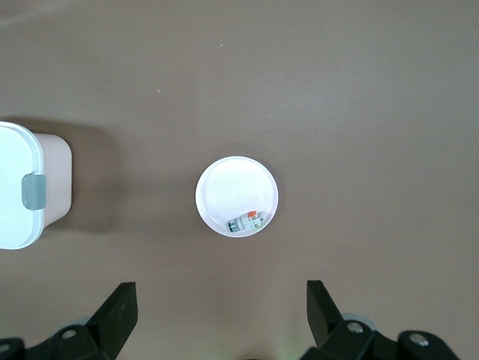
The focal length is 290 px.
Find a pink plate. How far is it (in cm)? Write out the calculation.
Pixel: (237, 184)
Opposite edges: (195, 196), (278, 196)
Size in the image = 278 − 195 = 83 px
Physical size ≈ 18.6 cm
Depth = focal length × physical size / size in the image = 290 × 18.6 / 83 = 65.0 cm
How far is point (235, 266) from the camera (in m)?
0.689
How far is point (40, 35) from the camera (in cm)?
62.7
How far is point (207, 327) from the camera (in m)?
0.716
